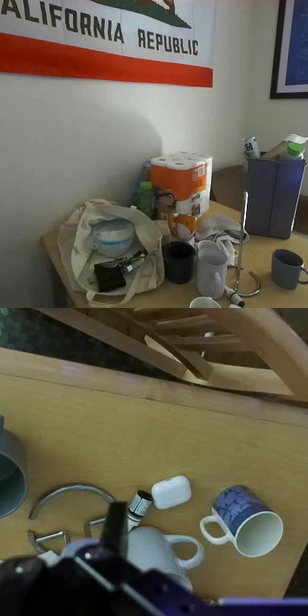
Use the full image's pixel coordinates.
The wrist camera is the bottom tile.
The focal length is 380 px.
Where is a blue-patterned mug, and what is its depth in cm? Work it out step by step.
Pixel: (239, 516)
Endpoints: (212, 504), (277, 545)
Span in pixels = sqrt((277 - 212)**2 + (545 - 504)**2) = 77 px
Actual span ~ 11.5 cm
Distance from the camera = focal length * actual span / span in pixels = 380 * 11.5 / 77 = 56.8 cm
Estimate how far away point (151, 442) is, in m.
0.54
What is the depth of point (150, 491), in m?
0.58
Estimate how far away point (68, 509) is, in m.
0.55
